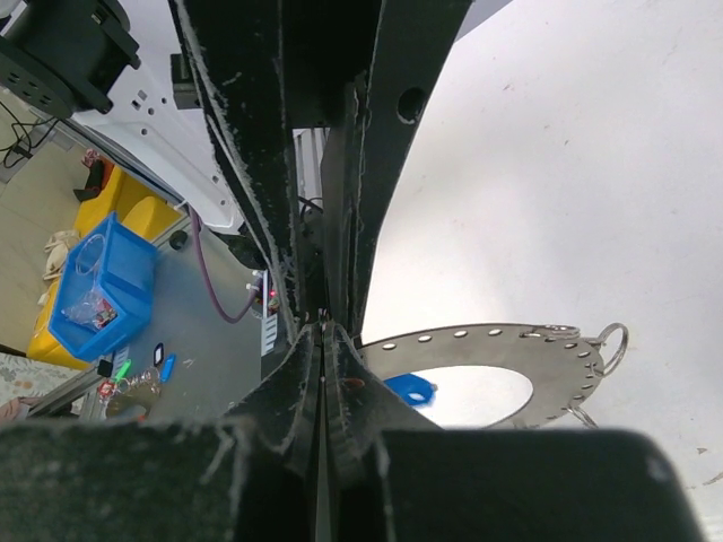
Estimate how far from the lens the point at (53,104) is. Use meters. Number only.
0.363
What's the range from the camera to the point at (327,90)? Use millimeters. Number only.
122
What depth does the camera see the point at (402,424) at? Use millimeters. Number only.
75
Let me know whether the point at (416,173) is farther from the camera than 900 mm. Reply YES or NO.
NO
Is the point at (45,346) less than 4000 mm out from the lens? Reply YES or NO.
YES
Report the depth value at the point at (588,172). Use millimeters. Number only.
473
